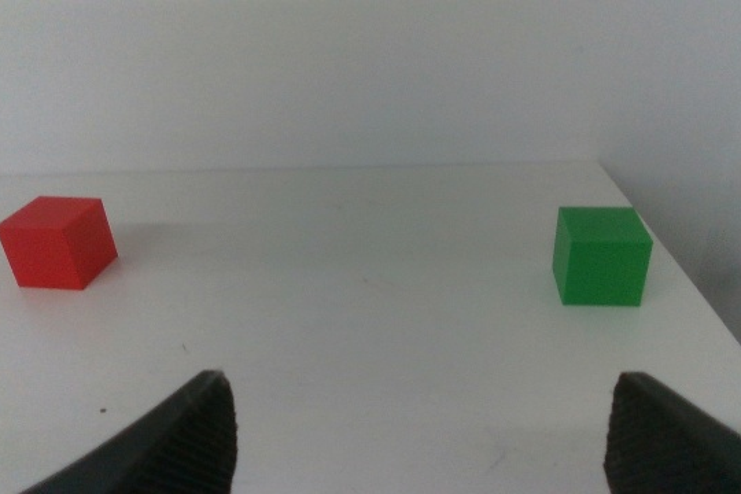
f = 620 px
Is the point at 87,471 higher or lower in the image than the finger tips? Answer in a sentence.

The point at 87,471 is lower in the image.

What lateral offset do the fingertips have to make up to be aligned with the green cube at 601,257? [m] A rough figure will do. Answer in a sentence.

The arm's lateral step to align the jaws with the green cube at 601,257 is 0.13m right.

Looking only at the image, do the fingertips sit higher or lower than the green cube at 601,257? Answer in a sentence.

In the image, the fingertips appear lower than the green cube at 601,257.

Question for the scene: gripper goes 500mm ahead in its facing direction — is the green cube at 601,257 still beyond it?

No

